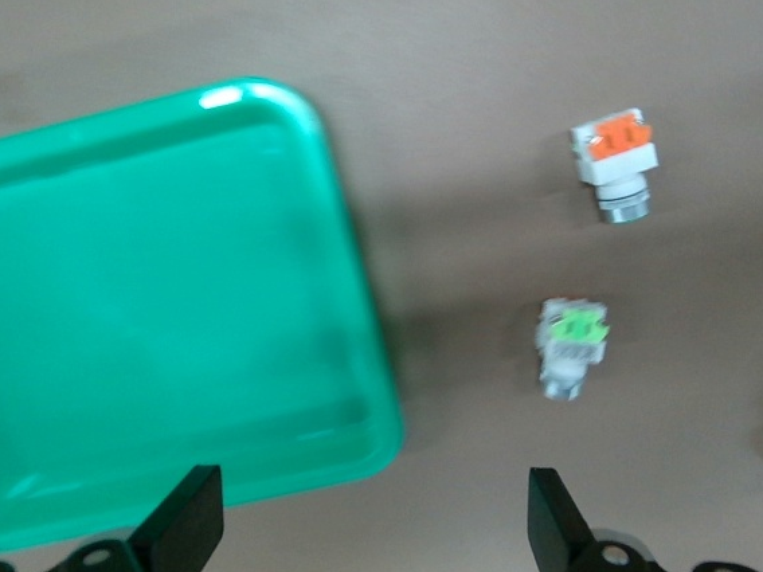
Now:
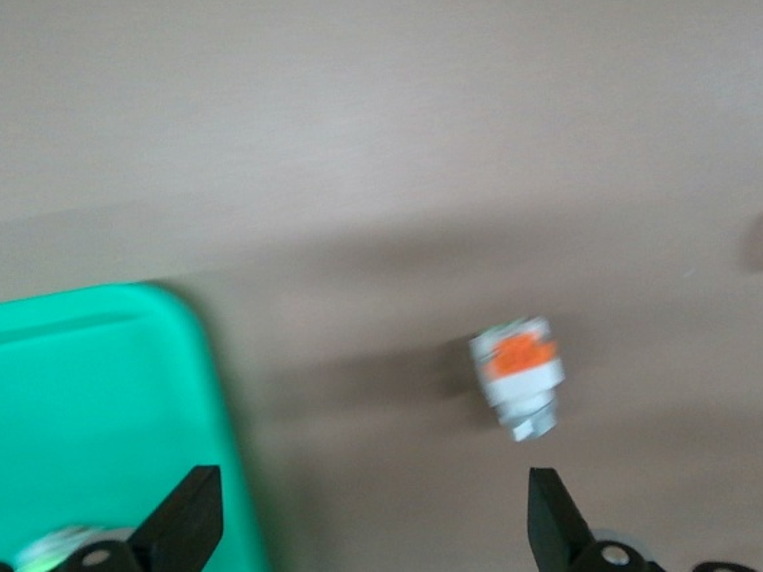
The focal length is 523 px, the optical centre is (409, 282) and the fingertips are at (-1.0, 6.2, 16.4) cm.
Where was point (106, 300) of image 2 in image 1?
[238, 93]
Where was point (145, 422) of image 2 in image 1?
[276, 226]
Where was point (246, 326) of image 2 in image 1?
[364, 139]
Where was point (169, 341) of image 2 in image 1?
[297, 140]
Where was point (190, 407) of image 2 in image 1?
[320, 208]
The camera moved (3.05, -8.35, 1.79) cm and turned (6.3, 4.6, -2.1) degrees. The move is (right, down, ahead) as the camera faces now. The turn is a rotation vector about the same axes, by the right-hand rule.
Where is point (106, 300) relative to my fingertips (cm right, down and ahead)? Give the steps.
Same point in image 1: (238, 93)
Lens distortion: small
With the camera's turn undone = (238, 93) rotated by (-6.3, -4.6, 2.1) degrees = (203, 145)
Disparity in y = 145 − 300 = -155 px
Pixels from centre = 145 − 282 = -137 px
Depth = (focal length × move down − pixels from centre × move ahead) / disparity = (523 × (-8.35) − (-137) × 1.79) / (-155) = (-4367.05 − (-245.23)) / (-155) = -4121.82 / (-155) = 26.6 cm
Right of the camera ≈ -15.6 cm
Down from the camera ≈ 0.9 cm
Offset = (right, down, depth) − fingertips = (-15.6, 0.9, 26.6) − (-1.0, 6.2, 16.4) = (-14.6, -5.3, 10.2) cm
Between the fingers? no
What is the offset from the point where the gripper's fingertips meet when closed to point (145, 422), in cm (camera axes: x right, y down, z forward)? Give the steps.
Same point in image 1: (276, 226)
Lens distortion: small
With the camera's turn undone = (276, 226) rotated by (-6.3, -4.6, 2.1) degrees = (232, 277)
Disparity in y = 277 − 422 = -145 px
Pixels from centre = 277 − 282 = -5 px
Depth = (focal length × move down − pixels from centre × move ahead) / disparity = (523 × (-8.35) − (-5) × 1.79) / (-145) = (-4367.05 − (-8.95)) / (-145) = -4358.1 / (-145) = 30.1 cm
Right of the camera ≈ -15.4 cm
Down from the camera ≈ 8.1 cm
Offset = (right, down, depth) − fingertips = (-15.4, 8.1, 30.1) − (-1.0, 6.2, 16.4) = (-14.4, 1.9, 13.7) cm
Between the fingers? no
